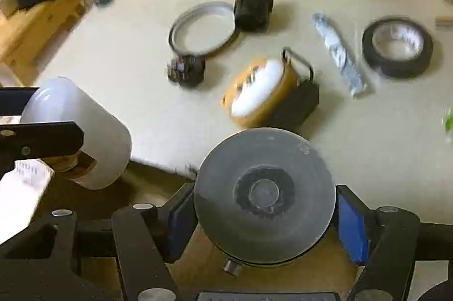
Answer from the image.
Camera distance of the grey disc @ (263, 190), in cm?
13.3 centimeters from the camera.
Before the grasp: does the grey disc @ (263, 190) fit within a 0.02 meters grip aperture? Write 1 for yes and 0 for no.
0
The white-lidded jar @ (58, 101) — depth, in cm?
18.9 centimeters from the camera.
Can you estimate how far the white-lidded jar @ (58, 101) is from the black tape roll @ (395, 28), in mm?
Estimated: 313 millimeters.
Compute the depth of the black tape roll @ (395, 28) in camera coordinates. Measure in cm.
35.9 centimeters or so.
